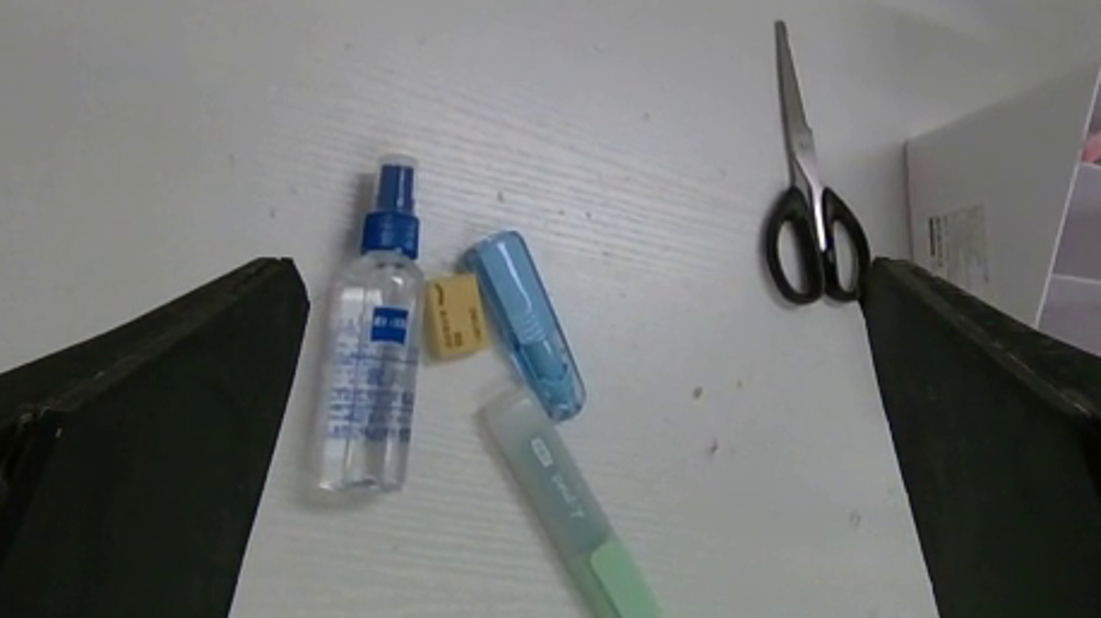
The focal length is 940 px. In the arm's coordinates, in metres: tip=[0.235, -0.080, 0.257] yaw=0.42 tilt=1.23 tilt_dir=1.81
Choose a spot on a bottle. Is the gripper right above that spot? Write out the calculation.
Bottle: at (376, 304)
Spot straight below the gripper: (327, 385)
Offset right in the picture ≈ 0.014 m
Offset up in the picture ≈ 0.030 m
Picture right, in the arm's axes = (cos(yaw), sin(yaw)) = (cos(0.42), sin(0.42)) = (0.913, 0.408)
Picture up, in the arm's axes = (-sin(yaw), cos(yaw)) = (-0.408, 0.913)
Move = offset right × picture right + offset up × picture up = 0.014 × (0.913, 0.408) + 0.030 × (-0.408, 0.913) = (0.001, 0.033) m
Target = tip + move = (0.235, -0.080) + (0.001, 0.033) = (0.236, -0.047) m
Length of the move = √(0.001² + 0.033²) = 0.033 m
Lined up (within 0.02 m)? 0.033 ≥ 0.02, so no
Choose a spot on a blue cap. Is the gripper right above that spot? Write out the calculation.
Blue cap: at (390, 227)
Spot straight below the gripper: (327, 385)
Offset right in the picture ≈ 0.018 m
Offset up in the picture ≈ 0.061 m
Picture right, in the arm's axes = (cos(yaw), sin(yaw)) = (cos(0.42), sin(0.42)) = (0.913, 0.408)
Picture up, in the arm's axes = (-sin(yaw), cos(yaw)) = (-0.408, 0.913)
Move = offset right × picture right + offset up × picture up = 0.018 × (0.913, 0.408) + 0.061 × (-0.408, 0.913) = (-0.008, 0.063) m
Target = tip + move = (0.235, -0.080) + (-0.008, 0.063) = (0.227, -0.017) m
Length of the move = √((-0.008)² + 0.063²) = 0.064 m
Lined up (within 0.02 m)? 0.064 ≥ 0.02, so no
